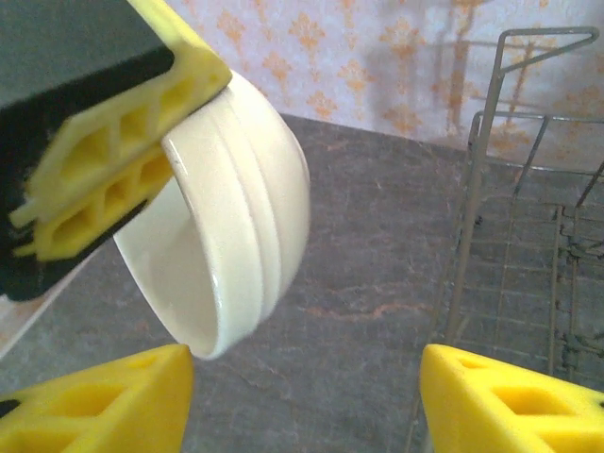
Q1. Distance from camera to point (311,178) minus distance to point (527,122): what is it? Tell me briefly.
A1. Just about 116 millimeters.

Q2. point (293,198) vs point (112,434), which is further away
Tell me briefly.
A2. It would be point (293,198).

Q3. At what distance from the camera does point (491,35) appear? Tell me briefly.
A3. It's 402 millimeters away.

